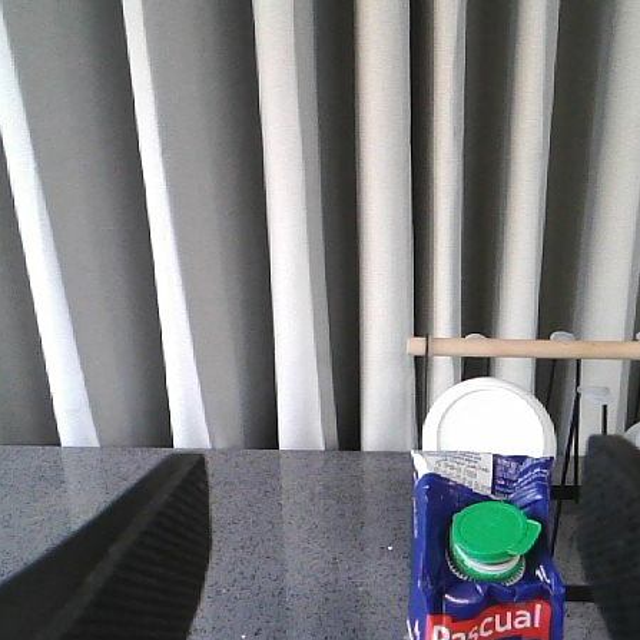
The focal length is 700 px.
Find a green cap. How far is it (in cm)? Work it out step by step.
Position in the image: (491, 533)
Edge pixels: (471, 576), (508, 503)
Apparent size = √((508 − 471)² + (576 − 503)²) = 82 px
Real size ≈ 3.3 cm
Depth = focal length × real size ÷ apparent size = 700 × 3.3 ÷ 82 = 28.2 cm
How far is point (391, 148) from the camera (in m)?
0.57
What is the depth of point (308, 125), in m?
0.60
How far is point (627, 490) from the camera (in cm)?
9.4
